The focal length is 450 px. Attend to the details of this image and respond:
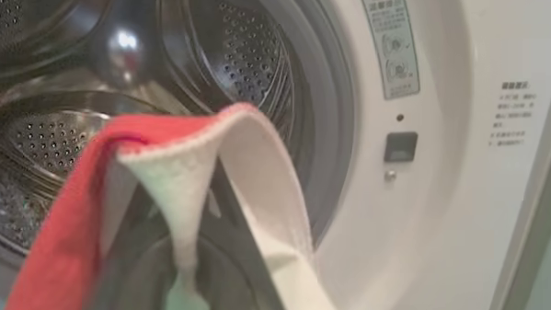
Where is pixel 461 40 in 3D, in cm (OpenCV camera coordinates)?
(11.4, -7.1, 29.6)

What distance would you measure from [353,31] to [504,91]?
107 mm

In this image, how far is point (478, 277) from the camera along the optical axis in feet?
1.288

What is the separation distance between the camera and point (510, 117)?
1.076ft

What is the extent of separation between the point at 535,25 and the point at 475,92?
0.176ft

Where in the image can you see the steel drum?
(108, 55)

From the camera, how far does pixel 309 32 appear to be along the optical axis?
27.9 centimetres

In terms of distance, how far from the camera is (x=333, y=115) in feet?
1.030

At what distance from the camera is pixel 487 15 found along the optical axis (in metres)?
0.289

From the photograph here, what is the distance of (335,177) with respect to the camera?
1.108 feet

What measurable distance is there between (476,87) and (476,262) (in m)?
0.147

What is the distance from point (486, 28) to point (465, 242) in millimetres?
162

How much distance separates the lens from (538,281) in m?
0.421

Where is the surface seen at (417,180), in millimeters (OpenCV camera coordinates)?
(101, 17, 355)

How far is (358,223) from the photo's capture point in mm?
364
